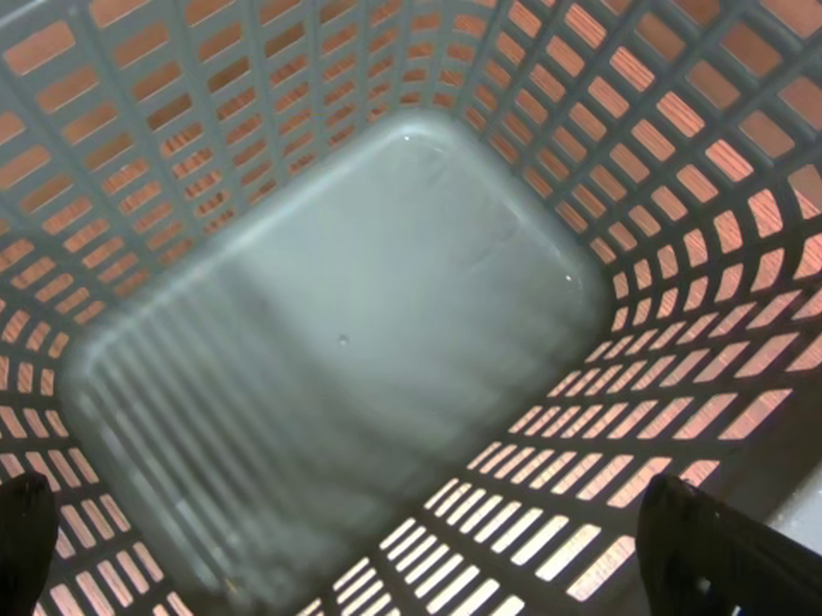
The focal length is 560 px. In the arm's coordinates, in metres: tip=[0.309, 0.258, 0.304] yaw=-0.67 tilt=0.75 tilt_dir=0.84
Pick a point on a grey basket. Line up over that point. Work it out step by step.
Grey basket: pixel (40, 144)
Going straight down, the gripper lands at: (313, 482)
Error right in the picture ≈ -0.125 m
Error up in the picture ≈ 0.143 m
Picture right, in the arm's axes = (cos(yaw), sin(yaw)) = (cos(-0.67), sin(-0.67)) = (0.784, -0.621)
Picture up, in the arm's axes = (-sin(yaw), cos(yaw)) = (0.621, 0.784)
Move = error right × picture right + error up × picture up = -0.125 × (0.784, -0.621) + 0.143 × (0.621, 0.784) = (-0.009, 0.190) m
Target = tip + move = (0.309, 0.258) + (-0.009, 0.190) = (0.300, 0.448) m
Distance to move = √((-0.009)² + 0.190²) = 0.190 m
Lined up to begin with (within 0.02 m)? 0.190 ≥ 0.02, so no
